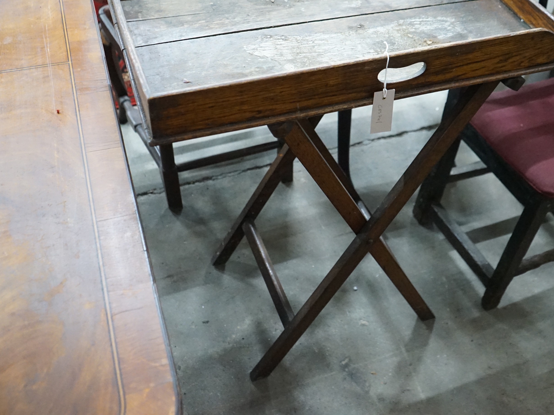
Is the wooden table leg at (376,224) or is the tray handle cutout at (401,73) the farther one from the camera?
the wooden table leg
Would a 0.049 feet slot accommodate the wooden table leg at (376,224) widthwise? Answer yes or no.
no
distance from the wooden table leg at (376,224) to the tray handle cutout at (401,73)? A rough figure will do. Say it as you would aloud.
one foot
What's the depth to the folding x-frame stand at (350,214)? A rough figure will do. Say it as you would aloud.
five feet
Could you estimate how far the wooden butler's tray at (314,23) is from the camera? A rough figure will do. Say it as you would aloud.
four feet
